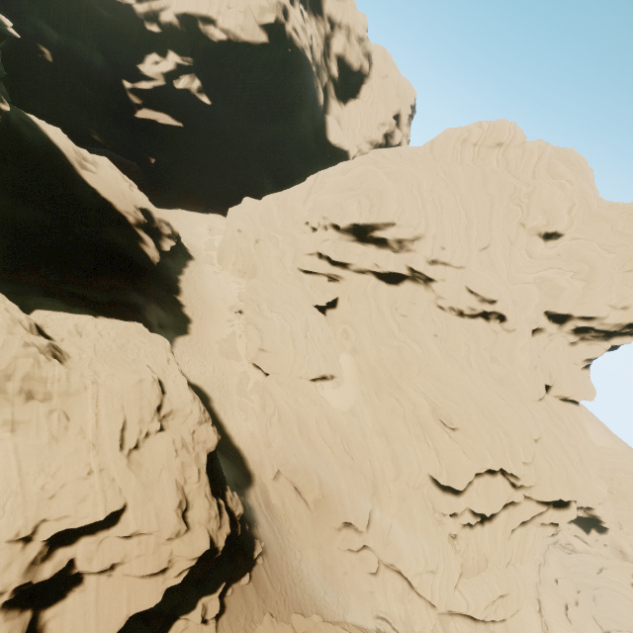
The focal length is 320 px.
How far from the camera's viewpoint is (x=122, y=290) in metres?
29.4

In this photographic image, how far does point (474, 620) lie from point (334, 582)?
16738 millimetres

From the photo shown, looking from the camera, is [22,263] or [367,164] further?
[367,164]

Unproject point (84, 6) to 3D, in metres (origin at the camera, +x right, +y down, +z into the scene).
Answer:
(-32.29, -43.17, 44.06)

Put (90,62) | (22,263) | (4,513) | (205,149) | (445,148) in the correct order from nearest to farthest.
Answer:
(4,513) → (22,263) → (445,148) → (90,62) → (205,149)

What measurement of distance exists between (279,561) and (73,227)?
30174 mm

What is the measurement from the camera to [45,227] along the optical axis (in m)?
25.1

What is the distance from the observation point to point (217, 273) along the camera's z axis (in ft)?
136

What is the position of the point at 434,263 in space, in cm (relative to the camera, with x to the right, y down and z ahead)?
(1329, -595, 3559)

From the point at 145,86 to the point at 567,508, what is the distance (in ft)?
256

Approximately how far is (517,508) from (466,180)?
35917 millimetres

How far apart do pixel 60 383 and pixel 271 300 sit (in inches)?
864

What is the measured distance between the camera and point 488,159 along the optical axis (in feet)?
133

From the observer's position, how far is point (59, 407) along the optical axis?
1361 centimetres

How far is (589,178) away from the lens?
2010 inches

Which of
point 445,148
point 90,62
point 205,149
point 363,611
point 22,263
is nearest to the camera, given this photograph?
point 363,611

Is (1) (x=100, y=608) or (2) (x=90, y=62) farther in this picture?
(2) (x=90, y=62)

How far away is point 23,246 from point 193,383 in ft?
55.4

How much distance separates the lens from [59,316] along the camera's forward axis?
18.6 metres

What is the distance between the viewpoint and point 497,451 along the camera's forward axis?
29469 mm

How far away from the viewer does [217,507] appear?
17.1 meters

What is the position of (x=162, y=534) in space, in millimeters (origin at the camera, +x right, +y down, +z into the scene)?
(-6663, 9448, 13711)

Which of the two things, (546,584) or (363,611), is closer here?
(363,611)
